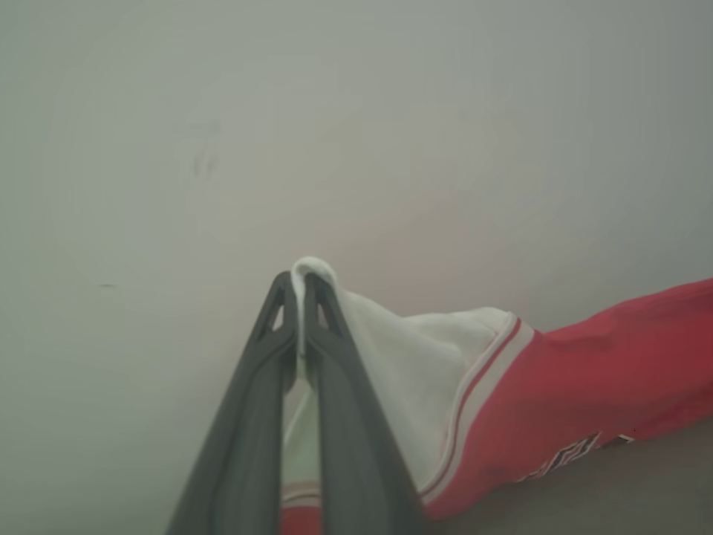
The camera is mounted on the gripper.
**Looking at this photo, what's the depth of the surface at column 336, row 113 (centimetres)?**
33.2cm

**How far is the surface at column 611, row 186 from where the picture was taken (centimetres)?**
44.6cm

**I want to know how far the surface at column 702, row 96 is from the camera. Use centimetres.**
44.5cm

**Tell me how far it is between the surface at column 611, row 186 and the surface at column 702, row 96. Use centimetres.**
15.8cm

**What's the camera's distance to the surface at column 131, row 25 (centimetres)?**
26.3cm

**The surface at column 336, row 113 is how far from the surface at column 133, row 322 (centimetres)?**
28.3cm

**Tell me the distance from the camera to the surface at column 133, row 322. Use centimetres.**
33.5cm

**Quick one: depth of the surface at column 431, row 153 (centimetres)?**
37.0cm

